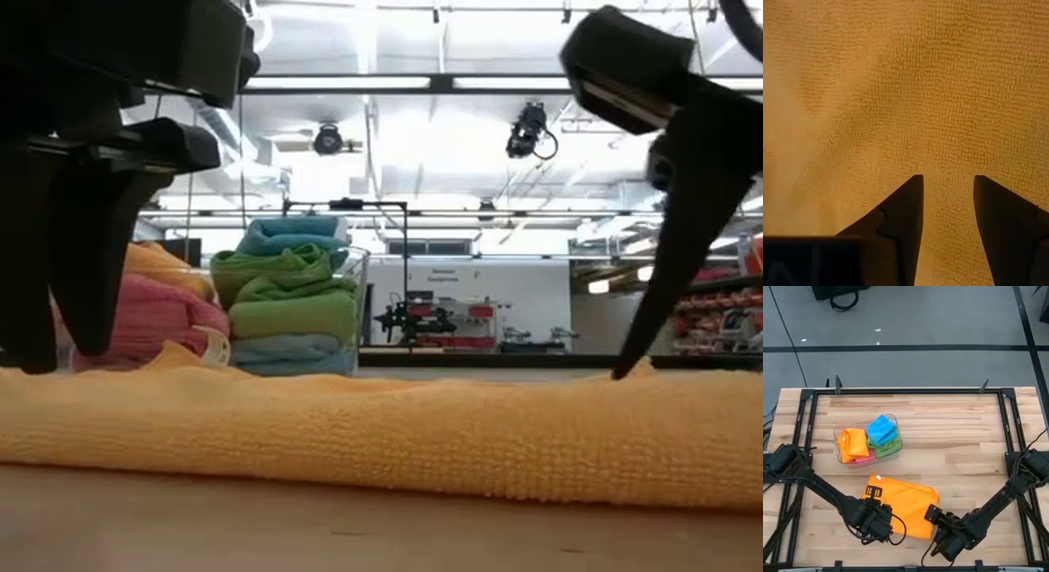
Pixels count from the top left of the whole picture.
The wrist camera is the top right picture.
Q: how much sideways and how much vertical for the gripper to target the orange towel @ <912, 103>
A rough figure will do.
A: 2 cm to the left, 3 cm up.
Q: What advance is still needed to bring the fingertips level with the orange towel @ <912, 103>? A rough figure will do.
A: About 3 cm.
